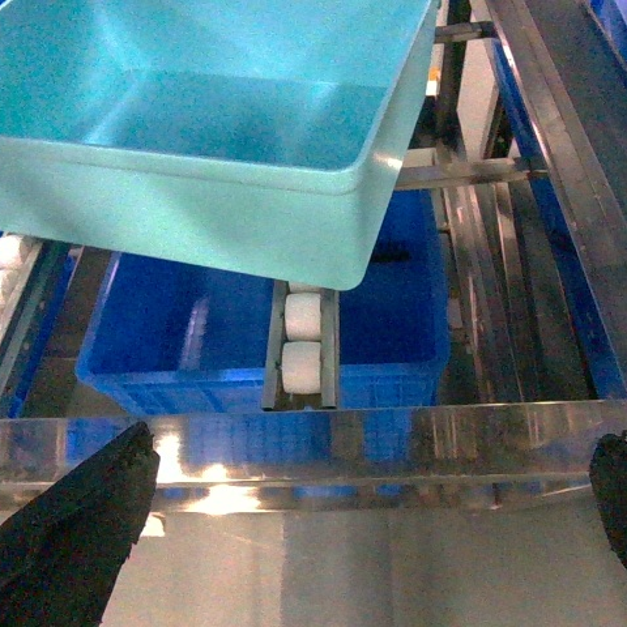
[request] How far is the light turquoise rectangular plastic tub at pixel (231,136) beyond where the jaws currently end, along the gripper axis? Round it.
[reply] Approx. 16 inches.
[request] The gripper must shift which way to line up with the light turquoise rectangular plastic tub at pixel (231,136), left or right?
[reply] Hmm, left.
